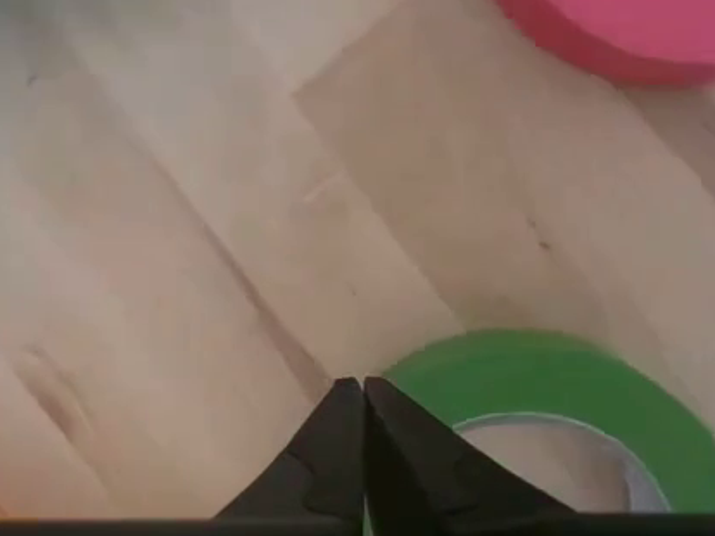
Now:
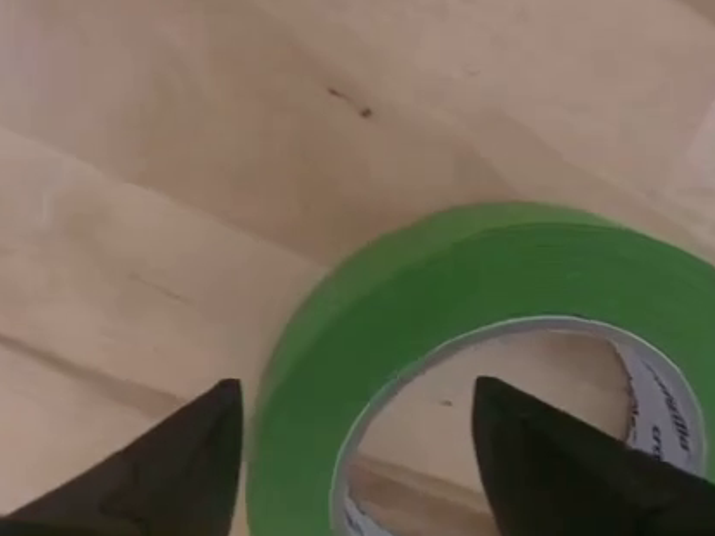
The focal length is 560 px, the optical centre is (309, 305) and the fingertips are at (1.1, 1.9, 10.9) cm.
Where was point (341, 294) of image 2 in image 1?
[465, 351]
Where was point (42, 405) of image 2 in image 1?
[223, 316]
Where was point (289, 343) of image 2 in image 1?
[413, 362]
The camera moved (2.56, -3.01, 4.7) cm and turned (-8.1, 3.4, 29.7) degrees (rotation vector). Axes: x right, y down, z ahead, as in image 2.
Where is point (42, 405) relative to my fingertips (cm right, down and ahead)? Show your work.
Match in image 1: (223, 316)
Lens distortion: small
Without the rotation = (223, 316) rotated by (8.1, -3.4, -29.7) degrees = (187, 290)
Shift in x = 187 − 42 = 145 px
Pixels from centre = 187 − 309 = -122 px
Depth = (focal length × move right − pixels from centre × move ahead) ÷ shift = (560 × 2.56 − (-122) × 4.7) ÷ 145 = (1433.6 − (-573.4)) ÷ 145 = 2007 ÷ 145 = 13.8 cm
Right of the camera = (x − centre x) × depth ÷ focal length = (42 − 309) × 13.8 ÷ 560 = -6.6 cm
Down from the camera = (y − centre y) × depth ÷ focal length = (405 − 305) × 13.8 ÷ 560 = 2.5 cm
Offset = (right, down, depth) − fingertips = (-6.6, 2.5, 13.8) − (1.1, 1.9, 10.9) = (-7.7, 0.6, 2.9) cm
Between the fingers? no
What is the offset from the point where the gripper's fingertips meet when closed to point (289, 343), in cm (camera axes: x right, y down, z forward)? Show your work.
Match in image 1: (413, 362)
Lens distortion: small
Without the rotation = (413, 362) rotated by (8.1, -3.4, -29.7) degrees = (375, 236)
Shift in y = 236 − 343 = -107 px
Pixels from centre = 236 − 305 = -69 px
Depth = (focal length × move down − pixels from centre × move ahead) ÷ shift = (560 × (-3.01) − (-69) × 4.7) ÷ (-107) = (-1685.6 − (-324.3)) ÷ (-107) = -1361.3 ÷ (-107) = 12.7 cm
Right of the camera = (x − centre x) × depth ÷ focal length = (289 − 309) × 12.7 ÷ 560 = -0.5 cm
Down from the camera = (y − centre y) × depth ÷ focal length = (343 − 305) × 12.7 ÷ 560 = 0.9 cm
Offset = (right, down, depth) − fingertips = (-0.5, 0.9, 12.7) − (1.1, 1.9, 10.9) = (-1.6, -1.0, 1.8) cm
Between the fingers? no
